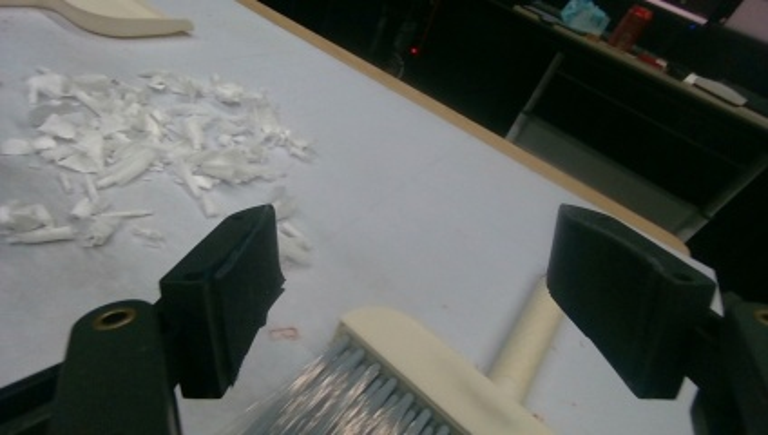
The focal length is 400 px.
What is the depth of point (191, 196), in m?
0.244
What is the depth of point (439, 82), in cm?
187.9
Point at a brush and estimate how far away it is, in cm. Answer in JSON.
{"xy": [390, 385], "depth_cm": 17.4}
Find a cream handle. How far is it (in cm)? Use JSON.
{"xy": [529, 339], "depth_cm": 23.2}
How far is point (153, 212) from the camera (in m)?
0.225
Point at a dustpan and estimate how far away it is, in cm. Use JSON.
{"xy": [120, 19], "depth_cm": 35.9}
